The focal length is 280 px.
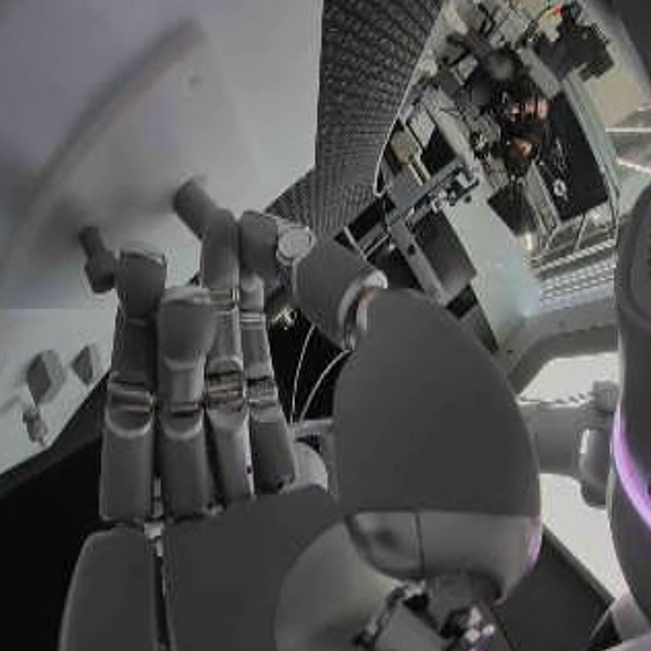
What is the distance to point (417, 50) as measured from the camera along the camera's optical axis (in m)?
0.171

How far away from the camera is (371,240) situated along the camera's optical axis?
1.259 metres

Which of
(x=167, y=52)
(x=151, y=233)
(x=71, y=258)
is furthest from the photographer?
(x=151, y=233)

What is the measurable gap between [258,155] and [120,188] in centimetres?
8.4

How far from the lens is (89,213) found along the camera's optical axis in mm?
79

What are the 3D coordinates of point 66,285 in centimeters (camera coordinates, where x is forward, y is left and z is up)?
(9.3, 11.9, 1.6)

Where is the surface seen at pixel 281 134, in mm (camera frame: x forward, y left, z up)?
(147, 25, 90)

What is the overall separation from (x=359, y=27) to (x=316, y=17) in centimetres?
4.6

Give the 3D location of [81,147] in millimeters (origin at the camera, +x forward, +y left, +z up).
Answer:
(58, 75, 45)

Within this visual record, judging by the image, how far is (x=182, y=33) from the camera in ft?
0.189

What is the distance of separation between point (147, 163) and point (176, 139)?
14 millimetres

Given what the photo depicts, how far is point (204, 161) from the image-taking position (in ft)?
0.377

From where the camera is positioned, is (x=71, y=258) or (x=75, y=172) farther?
(x=71, y=258)

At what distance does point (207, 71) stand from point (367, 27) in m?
0.102

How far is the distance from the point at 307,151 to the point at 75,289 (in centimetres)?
16.6

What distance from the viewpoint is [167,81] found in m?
0.067

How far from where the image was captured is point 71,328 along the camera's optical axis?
0.386 feet

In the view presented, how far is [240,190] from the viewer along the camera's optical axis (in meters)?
0.165

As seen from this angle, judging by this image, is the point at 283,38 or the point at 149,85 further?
the point at 283,38

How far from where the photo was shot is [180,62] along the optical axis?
6.5 cm

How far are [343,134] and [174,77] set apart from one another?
0.179m

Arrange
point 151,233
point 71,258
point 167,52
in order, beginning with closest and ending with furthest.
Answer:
point 167,52, point 71,258, point 151,233
